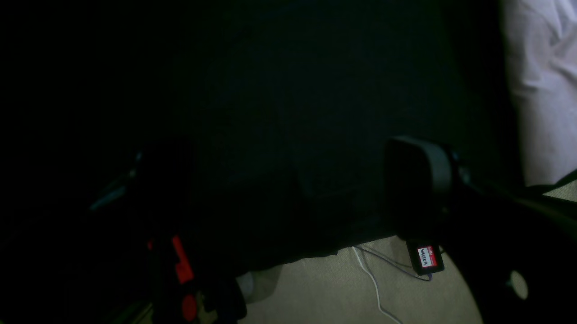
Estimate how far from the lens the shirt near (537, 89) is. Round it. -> approximately 20 cm
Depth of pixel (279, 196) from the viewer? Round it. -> approximately 24 cm
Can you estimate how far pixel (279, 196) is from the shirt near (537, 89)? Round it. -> approximately 24 cm
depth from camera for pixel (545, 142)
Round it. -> approximately 21 cm
